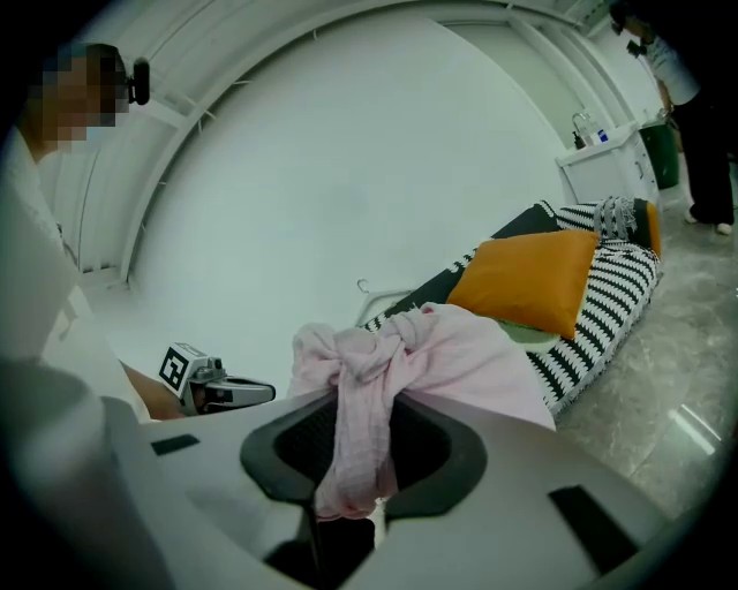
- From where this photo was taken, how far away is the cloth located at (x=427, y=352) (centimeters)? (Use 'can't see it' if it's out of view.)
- 10.1cm.
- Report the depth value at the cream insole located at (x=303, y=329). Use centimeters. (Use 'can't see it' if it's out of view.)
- can't see it
